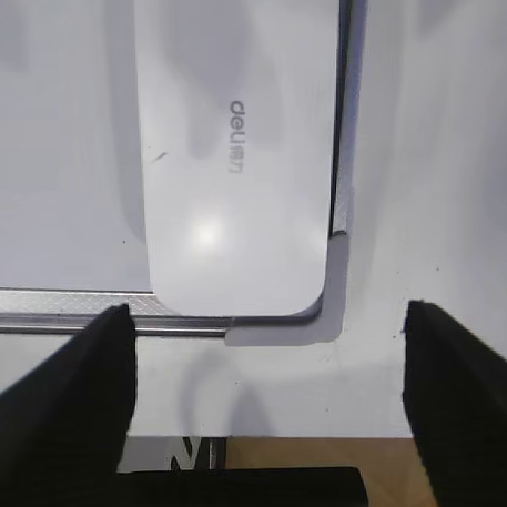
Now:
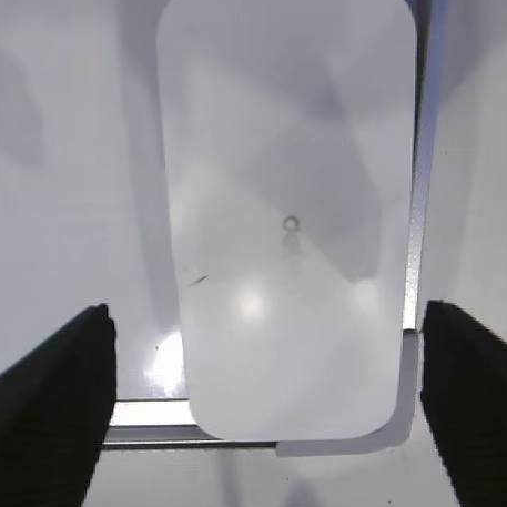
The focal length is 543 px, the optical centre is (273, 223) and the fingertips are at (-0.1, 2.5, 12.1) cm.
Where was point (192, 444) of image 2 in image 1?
[152, 332]
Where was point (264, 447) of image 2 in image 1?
[215, 337]
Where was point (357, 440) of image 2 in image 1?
[296, 329]
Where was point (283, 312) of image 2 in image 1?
[230, 189]
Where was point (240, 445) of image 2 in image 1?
[193, 334]
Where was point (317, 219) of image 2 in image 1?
[260, 105]
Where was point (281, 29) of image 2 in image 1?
out of view
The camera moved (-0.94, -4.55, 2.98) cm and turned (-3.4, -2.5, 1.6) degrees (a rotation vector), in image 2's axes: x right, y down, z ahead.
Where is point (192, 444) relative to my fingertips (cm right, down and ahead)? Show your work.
In image 1: (152, 332)
Lens distortion: small
Without the rotation = (152, 332) rotated by (3.4, 2.5, -1.6) degrees = (180, 301)
Parallax in y = 301 - 444 = -143 px
Pixels from centre = 301 - 223 = 78 px
Depth = (focal length * move down - pixels from centre * move ahead) / parallax = (543 * (-4.55) - 78 * 2.98) / (-143) = (-2470.65 - 232.44) / (-143) = -2703.09 / (-143) = 18.9 cm
Right of the camera = (x - centre x) * depth / focal length = (192 - 273) * 18.9 / 543 = -2.8 cm
Down from the camera = (y - centre y) * depth / focal length = (444 - 223) * 18.9 / 543 = 7.7 cm
From the fingertips = (right, down, depth) - fingertips = (-2.8, 7.7, 18.9) - (-0.1, 2.5, 12.1) = (-2.7, 5.2, 6.8) cm
Between the fingers? no
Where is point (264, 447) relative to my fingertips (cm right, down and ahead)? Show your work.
In image 1: (215, 337)
Lens distortion: small
Without the rotation = (215, 337) rotated by (3.4, 2.5, -1.6) degrees = (242, 305)
Parallax in y = 305 - 447 = -142 px
Pixels from centre = 305 - 223 = 82 px
Depth = (focal length * move down - pixels from centre * move ahead) / parallax = (543 * (-4.55) - 82 * 2.98) / (-142) = (-2470.65 - 244.36) / (-142) = -2715.01 / (-142) = 19.1 cm
Right of the camera = (x - centre x) * depth / focal length = (264 - 273) * 19.1 / 543 = -0.3 cm
Down from the camera = (y - centre y) * depth / focal length = (447 - 223) * 19.1 / 543 = 7.9 cm
From the fingertips = (right, down, depth) - fingertips = (-0.3, 7.9, 19.1) - (-0.1, 2.5, 12.1) = (-0.2, 5.4, 7.0) cm
Between the fingers? no
